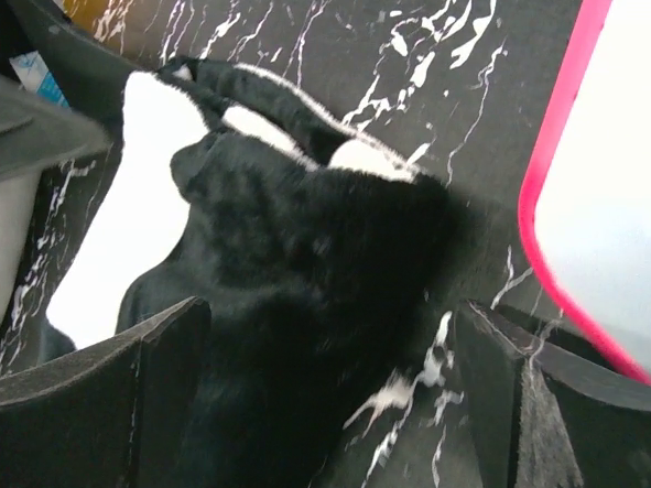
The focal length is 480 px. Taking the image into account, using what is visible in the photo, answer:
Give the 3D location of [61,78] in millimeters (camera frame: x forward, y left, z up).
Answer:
(330, 177, 111)

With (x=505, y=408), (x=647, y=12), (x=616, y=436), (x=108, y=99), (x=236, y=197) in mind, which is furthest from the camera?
(x=108, y=99)

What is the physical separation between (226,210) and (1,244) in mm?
333

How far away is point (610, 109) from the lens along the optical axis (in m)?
0.09

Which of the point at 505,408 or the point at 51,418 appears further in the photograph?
the point at 505,408

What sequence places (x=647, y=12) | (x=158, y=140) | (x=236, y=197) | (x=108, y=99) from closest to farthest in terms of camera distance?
1. (x=647, y=12)
2. (x=236, y=197)
3. (x=158, y=140)
4. (x=108, y=99)

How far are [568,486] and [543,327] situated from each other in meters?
0.09

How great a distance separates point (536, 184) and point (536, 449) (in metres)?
0.07

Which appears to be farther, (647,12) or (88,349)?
(88,349)

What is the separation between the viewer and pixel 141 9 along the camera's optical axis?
0.39 metres

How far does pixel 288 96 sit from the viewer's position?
22.9cm

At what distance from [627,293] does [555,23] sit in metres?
0.11

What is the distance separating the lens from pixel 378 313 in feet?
0.58

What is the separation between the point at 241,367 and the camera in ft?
0.55

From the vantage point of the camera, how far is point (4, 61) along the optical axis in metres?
0.30

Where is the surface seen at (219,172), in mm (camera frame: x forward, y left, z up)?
(179, 39, 26)

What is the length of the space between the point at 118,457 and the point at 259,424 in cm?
8.7

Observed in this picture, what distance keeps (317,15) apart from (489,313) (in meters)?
0.19

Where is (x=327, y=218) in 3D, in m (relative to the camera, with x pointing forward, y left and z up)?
(0.156, -0.001, 0.008)

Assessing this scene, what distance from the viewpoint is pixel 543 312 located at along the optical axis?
0.489 ft

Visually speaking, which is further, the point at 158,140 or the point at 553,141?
the point at 158,140

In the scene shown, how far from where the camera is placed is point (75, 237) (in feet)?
1.29

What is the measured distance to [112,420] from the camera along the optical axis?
0.09 metres
